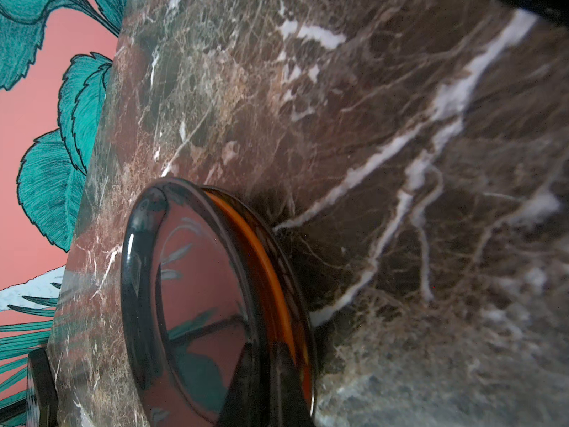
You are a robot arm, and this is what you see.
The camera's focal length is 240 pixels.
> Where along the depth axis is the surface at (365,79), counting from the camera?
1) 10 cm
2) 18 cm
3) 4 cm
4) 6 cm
1) 10 cm
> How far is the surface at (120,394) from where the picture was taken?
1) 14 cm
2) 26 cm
2) 26 cm
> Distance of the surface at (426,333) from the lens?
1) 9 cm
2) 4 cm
1) 9 cm
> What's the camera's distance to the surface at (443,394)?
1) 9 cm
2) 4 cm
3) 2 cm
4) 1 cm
1) 9 cm
